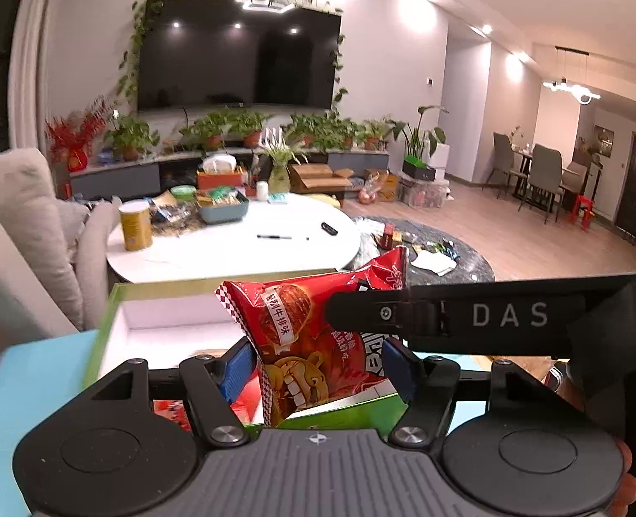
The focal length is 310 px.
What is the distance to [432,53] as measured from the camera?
8.528 ft

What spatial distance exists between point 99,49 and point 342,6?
1.902m

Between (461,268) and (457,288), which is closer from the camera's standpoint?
(457,288)

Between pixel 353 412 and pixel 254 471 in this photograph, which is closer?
pixel 254 471

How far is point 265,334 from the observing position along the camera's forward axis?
123mm

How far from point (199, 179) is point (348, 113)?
1895 mm

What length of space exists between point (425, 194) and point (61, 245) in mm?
2553

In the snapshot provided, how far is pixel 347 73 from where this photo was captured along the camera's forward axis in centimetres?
230.8

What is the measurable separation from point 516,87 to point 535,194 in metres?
1.612

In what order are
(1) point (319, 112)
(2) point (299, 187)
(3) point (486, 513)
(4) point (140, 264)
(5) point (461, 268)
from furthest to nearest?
(1) point (319, 112) > (2) point (299, 187) > (5) point (461, 268) > (4) point (140, 264) > (3) point (486, 513)

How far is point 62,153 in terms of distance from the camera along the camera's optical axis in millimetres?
1440

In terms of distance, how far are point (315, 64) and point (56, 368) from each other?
99.27 inches

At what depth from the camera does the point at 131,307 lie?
0.301 m

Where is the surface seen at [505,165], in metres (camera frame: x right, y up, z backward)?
(2.459, 1.247, -3.458)

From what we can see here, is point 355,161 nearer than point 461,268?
No

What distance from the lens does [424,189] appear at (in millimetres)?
2466

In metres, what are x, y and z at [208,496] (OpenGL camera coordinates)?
(-0.019, -0.040, -0.039)

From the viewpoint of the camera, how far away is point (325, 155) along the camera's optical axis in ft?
7.704

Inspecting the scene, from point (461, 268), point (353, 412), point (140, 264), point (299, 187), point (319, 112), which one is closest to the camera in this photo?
point (353, 412)

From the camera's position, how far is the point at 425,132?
106.02 inches

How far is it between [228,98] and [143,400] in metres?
2.317

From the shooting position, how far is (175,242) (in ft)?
2.420

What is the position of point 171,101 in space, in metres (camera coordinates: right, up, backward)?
(-0.995, 1.085, -1.785)
